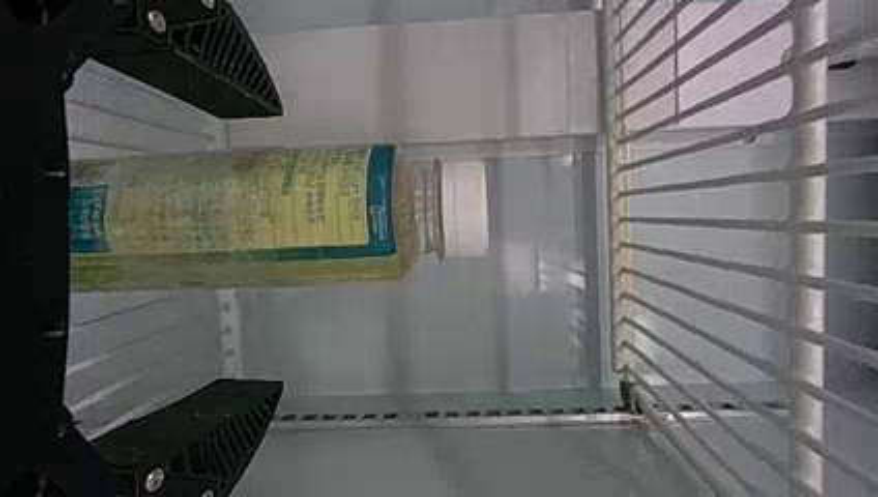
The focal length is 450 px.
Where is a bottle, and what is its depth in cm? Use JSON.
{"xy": [245, 218], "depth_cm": 15.9}
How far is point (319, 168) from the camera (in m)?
0.161
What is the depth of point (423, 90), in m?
0.317
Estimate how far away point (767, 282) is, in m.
0.329
